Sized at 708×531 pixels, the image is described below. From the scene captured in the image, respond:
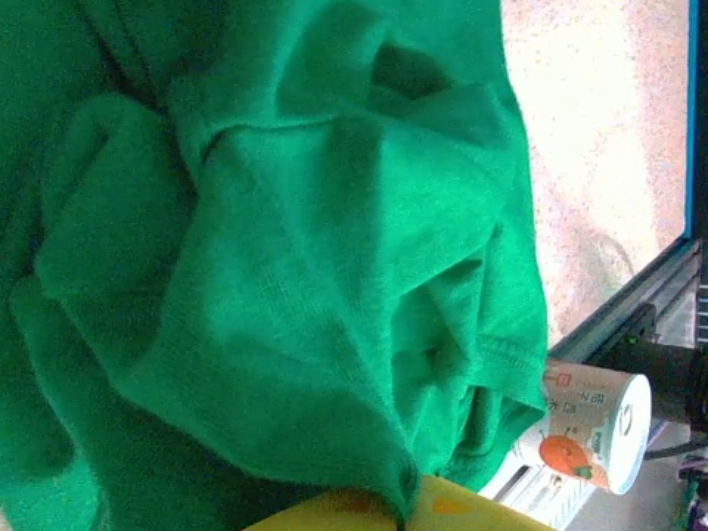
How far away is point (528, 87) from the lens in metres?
0.34

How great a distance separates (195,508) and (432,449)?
7.07 inches

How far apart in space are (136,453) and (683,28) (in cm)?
65.0

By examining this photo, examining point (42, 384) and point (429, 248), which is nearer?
point (42, 384)

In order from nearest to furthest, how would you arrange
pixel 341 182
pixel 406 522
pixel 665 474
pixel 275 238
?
pixel 406 522 → pixel 275 238 → pixel 341 182 → pixel 665 474

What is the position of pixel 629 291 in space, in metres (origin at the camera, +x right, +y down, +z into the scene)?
(0.250, 0.023, 0.505)

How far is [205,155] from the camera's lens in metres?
0.13

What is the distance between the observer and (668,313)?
1.991 ft

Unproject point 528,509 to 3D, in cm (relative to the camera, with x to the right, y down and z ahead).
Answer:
(11.7, 16.3, 36.8)

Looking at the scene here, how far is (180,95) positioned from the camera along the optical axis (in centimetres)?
13.5

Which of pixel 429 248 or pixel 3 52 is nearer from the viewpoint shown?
pixel 3 52

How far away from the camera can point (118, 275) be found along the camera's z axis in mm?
127

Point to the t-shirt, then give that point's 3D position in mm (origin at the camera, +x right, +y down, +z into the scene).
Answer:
(260, 239), at (-18, -5, 111)

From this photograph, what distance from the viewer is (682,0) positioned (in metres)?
0.56

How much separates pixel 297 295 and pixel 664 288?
0.59 m

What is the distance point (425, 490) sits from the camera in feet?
0.26

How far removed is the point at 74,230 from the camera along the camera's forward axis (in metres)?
0.13

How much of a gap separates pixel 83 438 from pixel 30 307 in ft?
0.10
